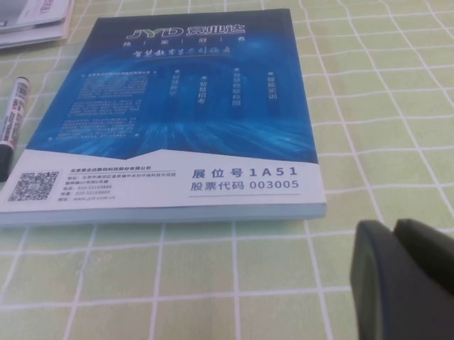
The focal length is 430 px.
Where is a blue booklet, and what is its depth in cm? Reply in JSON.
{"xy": [177, 106], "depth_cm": 34.2}
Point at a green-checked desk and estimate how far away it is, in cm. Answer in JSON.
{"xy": [234, 284], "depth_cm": 25.5}
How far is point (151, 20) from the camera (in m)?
0.456
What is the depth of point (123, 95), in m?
0.361
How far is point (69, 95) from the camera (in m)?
0.369
